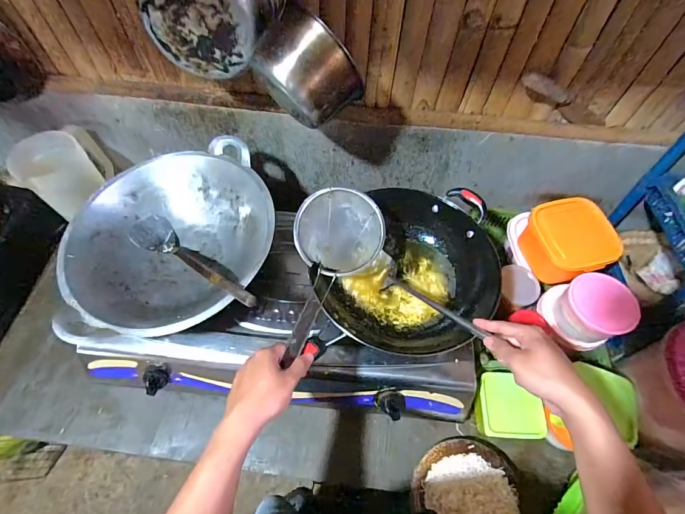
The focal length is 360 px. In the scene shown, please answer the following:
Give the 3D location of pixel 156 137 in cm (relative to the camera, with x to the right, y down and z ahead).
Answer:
(-41.3, -26.5, 79.4)

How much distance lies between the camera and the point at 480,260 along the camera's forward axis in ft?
2.065

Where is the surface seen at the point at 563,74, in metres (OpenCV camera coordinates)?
(0.365, -0.302, 0.592)

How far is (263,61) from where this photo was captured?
0.485 metres

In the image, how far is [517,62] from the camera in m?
0.584

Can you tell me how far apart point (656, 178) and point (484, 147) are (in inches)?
14.05

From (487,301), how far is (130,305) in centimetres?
60.0

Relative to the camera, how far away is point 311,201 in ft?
1.973

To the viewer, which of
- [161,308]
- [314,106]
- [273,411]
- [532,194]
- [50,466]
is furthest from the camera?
[50,466]

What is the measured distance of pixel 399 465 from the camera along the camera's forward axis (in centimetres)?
64.3

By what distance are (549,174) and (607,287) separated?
26.3cm

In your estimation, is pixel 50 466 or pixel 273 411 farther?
pixel 50 466

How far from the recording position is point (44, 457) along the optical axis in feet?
3.846

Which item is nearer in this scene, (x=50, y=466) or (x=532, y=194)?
(x=532, y=194)

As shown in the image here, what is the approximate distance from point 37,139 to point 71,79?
0.135m

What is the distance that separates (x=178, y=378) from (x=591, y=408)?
24.33 inches

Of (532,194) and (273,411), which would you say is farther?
(532,194)

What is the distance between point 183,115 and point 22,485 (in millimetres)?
1294

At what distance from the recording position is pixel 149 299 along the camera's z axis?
0.619 meters

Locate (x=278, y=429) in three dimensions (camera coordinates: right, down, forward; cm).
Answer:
(-12.1, 32.5, 67.7)

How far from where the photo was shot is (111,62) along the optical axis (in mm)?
670

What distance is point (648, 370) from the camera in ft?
1.968

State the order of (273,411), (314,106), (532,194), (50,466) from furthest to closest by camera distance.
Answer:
1. (50,466)
2. (532,194)
3. (314,106)
4. (273,411)
